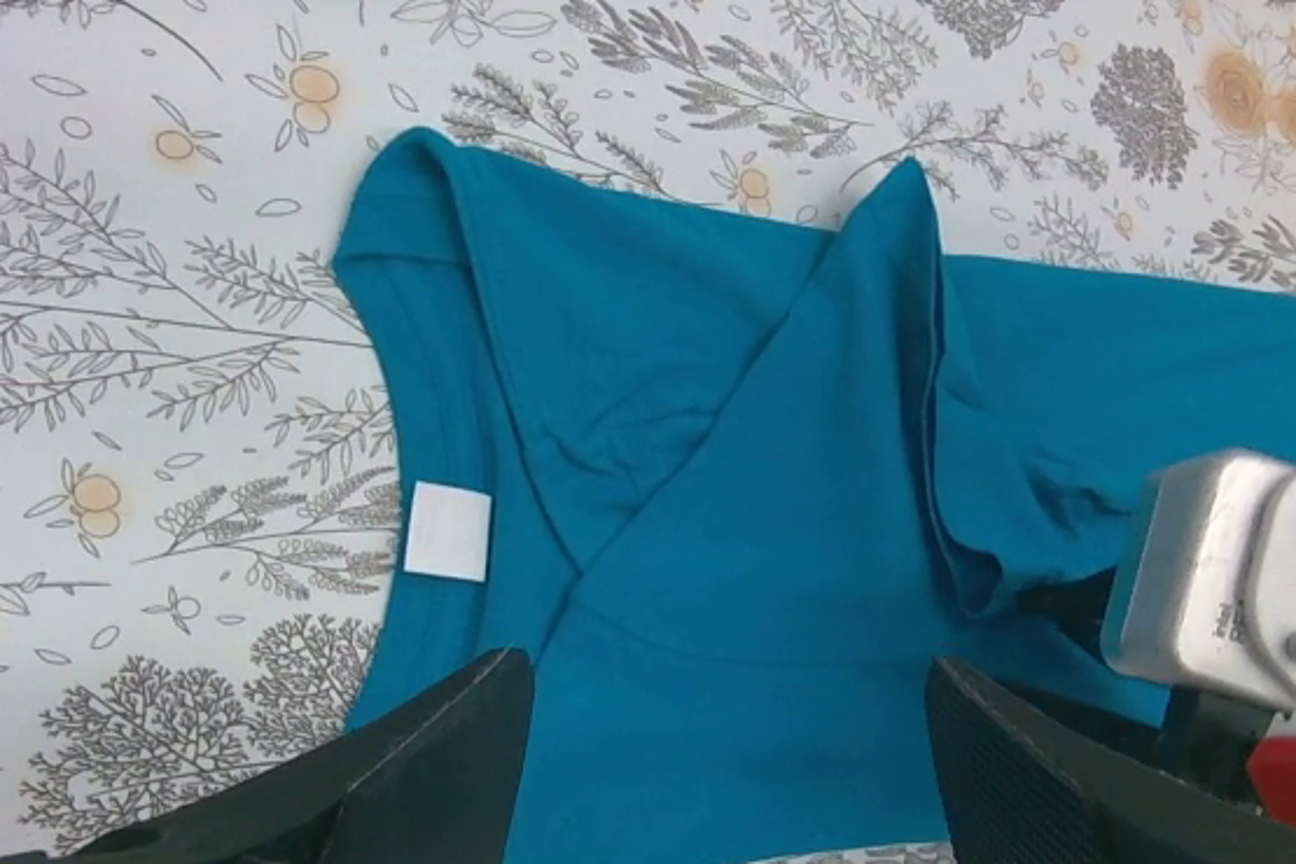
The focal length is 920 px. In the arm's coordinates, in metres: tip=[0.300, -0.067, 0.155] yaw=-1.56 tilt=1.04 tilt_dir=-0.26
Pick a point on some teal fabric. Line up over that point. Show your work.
Teal fabric: pixel (781, 458)
Spot straight below the gripper: (541, 665)
Gap right in the image ≈ 0.077 m
Gap up in the image ≈ 0.068 m
Image right, in the arm's axes = (cos(yaw), sin(yaw)) = (cos(-1.56), sin(-1.56)) = (0.011, -1.000)
Image up, in the arm's axes = (-sin(yaw), cos(yaw)) = (1.000, 0.011)
Move = gap right × image right + gap up × image up = 0.077 × (0.011, -1.000) + 0.068 × (1.000, 0.011) = (0.069, -0.076) m
New position = tip + move = (0.300, -0.067) + (0.069, -0.076) = (0.369, -0.143) m
Distance to move = √(0.069² + (-0.076)²) = 0.103 m
Already lined up (within 0.02 m)? 0.103 ≥ 0.02, so no
